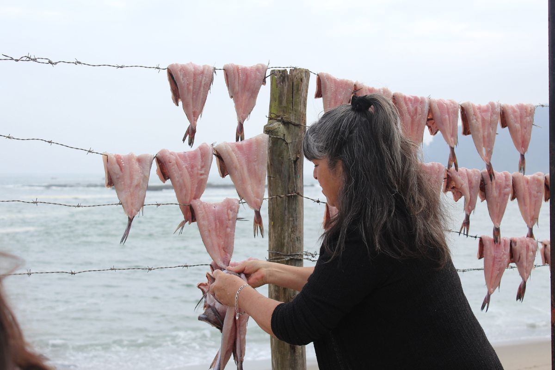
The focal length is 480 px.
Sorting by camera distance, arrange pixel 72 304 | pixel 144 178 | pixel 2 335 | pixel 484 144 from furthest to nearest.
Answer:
pixel 72 304, pixel 484 144, pixel 144 178, pixel 2 335

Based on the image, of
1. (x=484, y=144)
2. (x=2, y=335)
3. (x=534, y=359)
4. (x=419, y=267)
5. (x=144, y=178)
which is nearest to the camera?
(x=2, y=335)

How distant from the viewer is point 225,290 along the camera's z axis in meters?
2.11

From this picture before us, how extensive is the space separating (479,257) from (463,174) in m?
0.62

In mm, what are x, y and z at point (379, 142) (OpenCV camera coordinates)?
(394, -165, 1835)

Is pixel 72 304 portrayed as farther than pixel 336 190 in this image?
Yes

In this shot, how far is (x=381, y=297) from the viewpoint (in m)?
1.73

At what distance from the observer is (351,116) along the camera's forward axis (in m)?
1.88

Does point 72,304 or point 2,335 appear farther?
point 72,304

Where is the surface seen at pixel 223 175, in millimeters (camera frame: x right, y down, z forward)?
(-292, -51, 2590)

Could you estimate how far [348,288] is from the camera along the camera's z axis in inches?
66.7

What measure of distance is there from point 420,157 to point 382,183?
0.29 metres

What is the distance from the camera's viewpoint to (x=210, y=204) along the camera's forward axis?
8.13ft

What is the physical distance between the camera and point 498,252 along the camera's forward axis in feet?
10.8

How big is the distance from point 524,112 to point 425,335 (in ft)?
6.90

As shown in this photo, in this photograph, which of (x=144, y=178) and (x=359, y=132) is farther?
(x=144, y=178)

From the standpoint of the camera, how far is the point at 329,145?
1887 mm

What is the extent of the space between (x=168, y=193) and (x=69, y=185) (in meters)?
10.2

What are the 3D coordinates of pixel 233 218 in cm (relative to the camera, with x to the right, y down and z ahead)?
(-23, 18, 255)

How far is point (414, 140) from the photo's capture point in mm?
2904

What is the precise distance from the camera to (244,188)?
2.51 m

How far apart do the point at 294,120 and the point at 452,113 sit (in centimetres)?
104

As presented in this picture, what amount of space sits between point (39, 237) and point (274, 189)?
17002 millimetres
